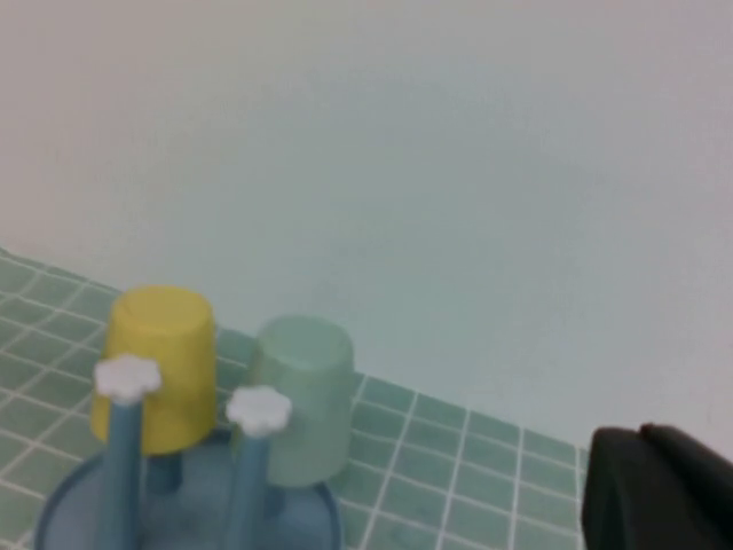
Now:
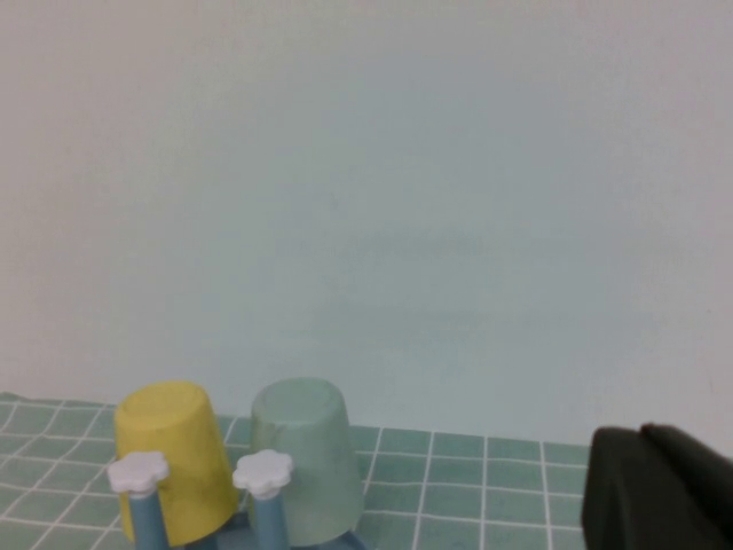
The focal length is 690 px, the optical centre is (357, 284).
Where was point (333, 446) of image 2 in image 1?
[332, 396]
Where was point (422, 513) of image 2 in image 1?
[391, 472]
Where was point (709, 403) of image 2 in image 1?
[698, 432]
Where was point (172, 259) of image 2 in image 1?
[193, 152]
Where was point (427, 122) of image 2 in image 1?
[505, 77]
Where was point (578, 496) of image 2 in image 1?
[548, 491]
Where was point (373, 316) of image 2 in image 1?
[389, 264]
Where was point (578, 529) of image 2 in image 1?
[547, 525]
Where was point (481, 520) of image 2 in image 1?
[449, 493]
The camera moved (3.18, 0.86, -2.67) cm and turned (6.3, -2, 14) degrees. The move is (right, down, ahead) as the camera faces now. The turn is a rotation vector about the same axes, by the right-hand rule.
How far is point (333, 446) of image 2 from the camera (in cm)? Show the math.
In image 1: (332, 396)
Lens distortion: small
Corrected for the turn = (332, 396) rotated by (-6.3, 2, -14) degrees = (393, 475)
Parallax in x = 393 - 333 = 60 px
Pixels from centre = 393 - 357 = 36 px
Depth = (focal length * move right - pixels from centre * move ahead) / parallax = (690 * 3.18 - 36 * (-2.67)) / 60 = (2194.2 - (-96.12)) / 60 = 2290.32 / 60 = 38.2 cm
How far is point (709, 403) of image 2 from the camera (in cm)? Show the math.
In image 1: (698, 432)
Lens distortion: small
Corrected for the turn = (698, 432) rotated by (-6.3, 2, -14) degrees = (773, 421)
Parallax in x = 773 - 709 = 64 px
Pixels from centre = 773 - 357 = 416 px
Depth = (focal length * move right - pixels from centre * move ahead) / parallax = (690 * 3.18 - 416 * (-2.67)) / 64 = (2194.2 - (-1110.72)) / 64 = 3304.92 / 64 = 51.6 cm
